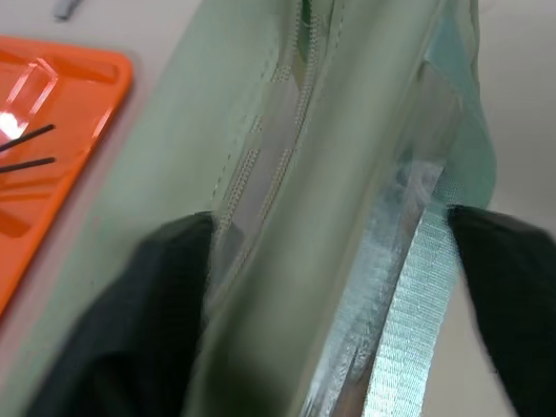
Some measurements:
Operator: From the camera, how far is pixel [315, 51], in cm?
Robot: That's 12.5 centimetres.
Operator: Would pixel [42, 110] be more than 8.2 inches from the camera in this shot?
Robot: Yep
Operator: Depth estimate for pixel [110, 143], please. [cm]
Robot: Close to 34.8 centimetres.
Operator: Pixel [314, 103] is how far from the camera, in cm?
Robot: Depth: 11.0 centimetres.
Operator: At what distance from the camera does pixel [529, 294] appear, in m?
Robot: That's 0.066 metres.
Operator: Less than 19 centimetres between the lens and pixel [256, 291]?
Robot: Yep
